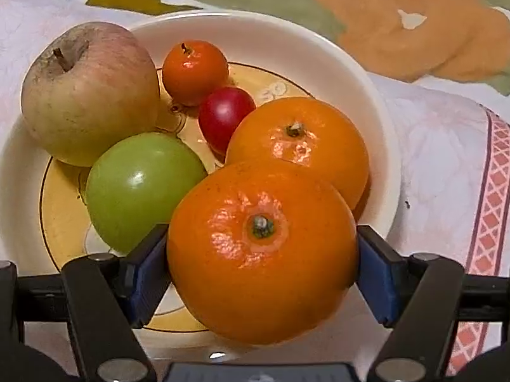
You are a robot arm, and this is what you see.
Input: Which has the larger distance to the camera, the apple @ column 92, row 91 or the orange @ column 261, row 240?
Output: apple
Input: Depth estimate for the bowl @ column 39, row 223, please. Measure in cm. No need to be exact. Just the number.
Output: 22
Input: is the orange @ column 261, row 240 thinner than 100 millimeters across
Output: yes
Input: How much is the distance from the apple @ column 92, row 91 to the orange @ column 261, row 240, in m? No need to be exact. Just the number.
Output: 0.13
